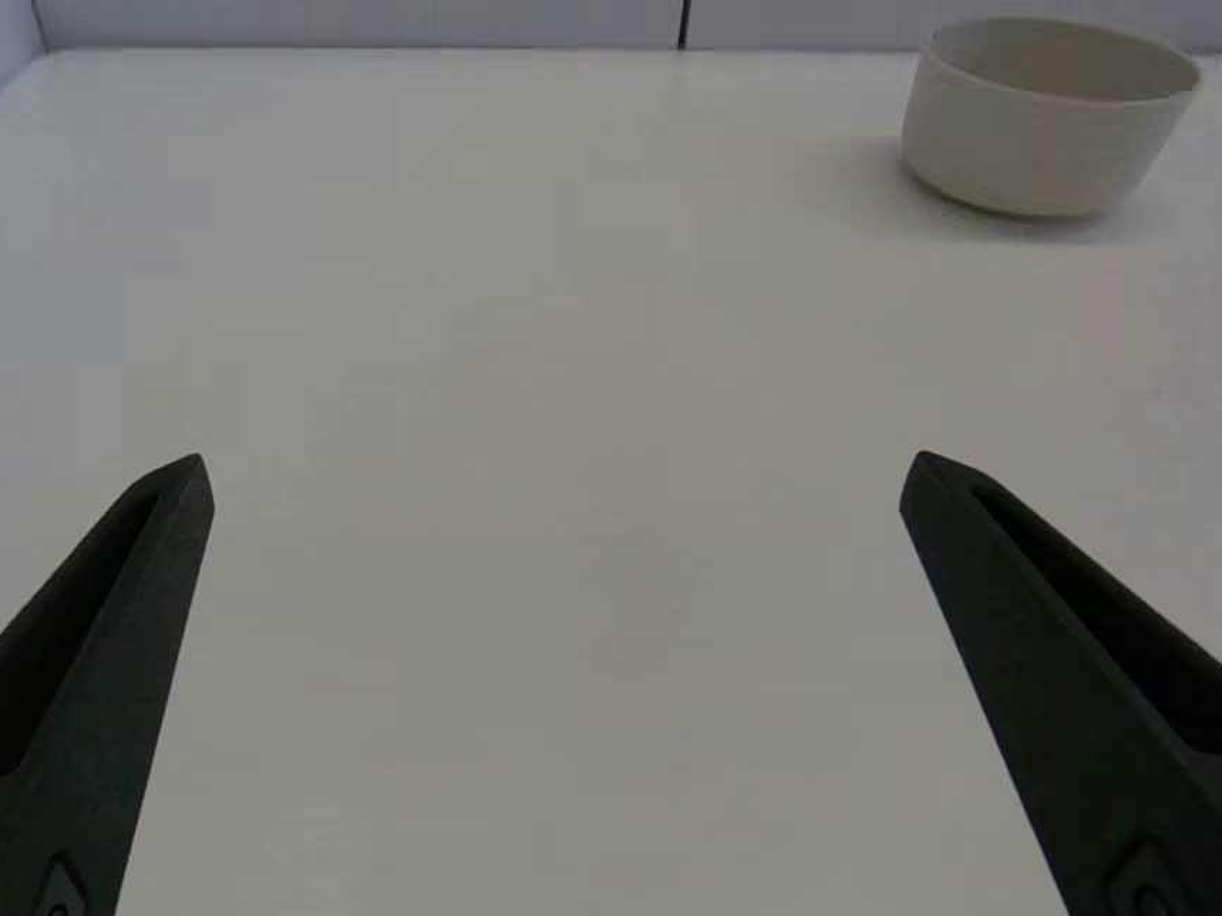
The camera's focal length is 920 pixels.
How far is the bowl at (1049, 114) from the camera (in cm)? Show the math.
True size ~ 10.5 cm
Edge pixels: (912, 87), (1162, 147)
Size in pixels = sqrt((1162 - 912)**2 + (147 - 87)**2) = 257 px
Distance = focal length * true size / size in pixels = 920 * 10.5 / 257 = 37.6 cm
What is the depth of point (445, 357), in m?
0.33
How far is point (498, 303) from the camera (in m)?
0.35
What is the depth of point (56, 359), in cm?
32.9
